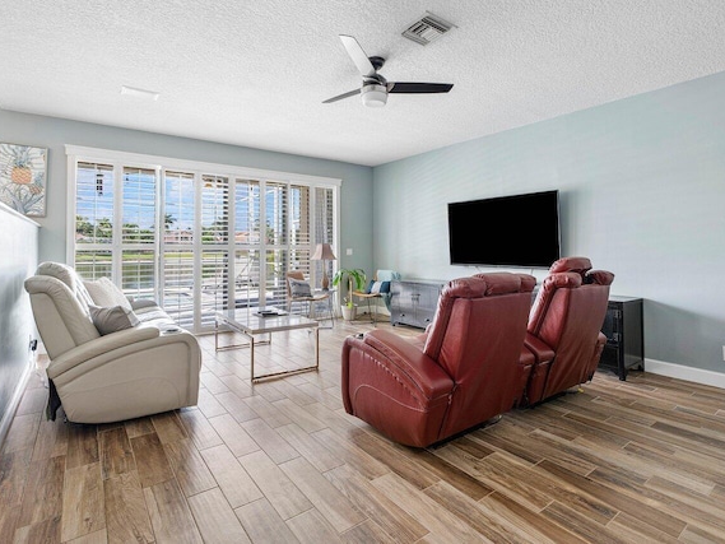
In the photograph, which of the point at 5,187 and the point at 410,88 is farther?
the point at 5,187

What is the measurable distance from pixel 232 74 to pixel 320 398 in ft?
9.29

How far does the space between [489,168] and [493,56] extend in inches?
91.2

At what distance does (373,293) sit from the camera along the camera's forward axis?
21.4ft

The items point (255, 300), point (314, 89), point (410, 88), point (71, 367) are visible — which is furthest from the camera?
point (255, 300)

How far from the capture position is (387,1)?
2.45 metres

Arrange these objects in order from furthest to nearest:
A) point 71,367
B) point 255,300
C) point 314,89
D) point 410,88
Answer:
point 255,300 → point 314,89 → point 410,88 → point 71,367

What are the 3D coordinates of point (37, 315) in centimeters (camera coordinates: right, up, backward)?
(-198, -26, -235)

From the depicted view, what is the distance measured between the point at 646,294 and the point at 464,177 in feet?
8.73

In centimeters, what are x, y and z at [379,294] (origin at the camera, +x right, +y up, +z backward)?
(26, -38, -647)

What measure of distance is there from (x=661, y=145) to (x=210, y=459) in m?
4.61

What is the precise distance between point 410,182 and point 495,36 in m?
3.68

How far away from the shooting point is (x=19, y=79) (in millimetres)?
3451

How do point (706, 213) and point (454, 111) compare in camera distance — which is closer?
point (706, 213)

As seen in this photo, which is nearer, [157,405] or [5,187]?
[157,405]

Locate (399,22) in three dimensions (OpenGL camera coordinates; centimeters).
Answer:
(25, 168, -267)

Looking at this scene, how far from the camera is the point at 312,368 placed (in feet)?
12.4

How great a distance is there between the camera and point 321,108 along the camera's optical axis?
4.27m

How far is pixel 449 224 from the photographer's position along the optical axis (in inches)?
227

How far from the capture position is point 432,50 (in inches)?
120

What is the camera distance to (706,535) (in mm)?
1627

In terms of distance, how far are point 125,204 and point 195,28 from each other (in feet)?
9.84

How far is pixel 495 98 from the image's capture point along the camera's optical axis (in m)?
4.04
